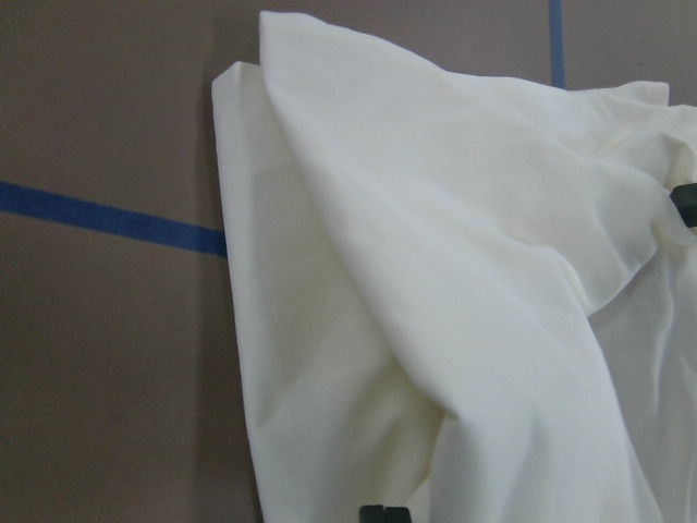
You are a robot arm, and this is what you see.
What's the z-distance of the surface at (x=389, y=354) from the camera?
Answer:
About 0.192 m.
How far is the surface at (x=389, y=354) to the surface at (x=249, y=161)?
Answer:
About 0.093 m.
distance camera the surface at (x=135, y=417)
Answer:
About 0.167 m.
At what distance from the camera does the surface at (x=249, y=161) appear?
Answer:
About 0.200 m.
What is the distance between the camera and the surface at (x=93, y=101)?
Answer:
About 0.186 m.
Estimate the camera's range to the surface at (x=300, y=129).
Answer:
About 0.203 m.
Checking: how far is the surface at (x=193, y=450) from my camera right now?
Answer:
About 0.172 m.
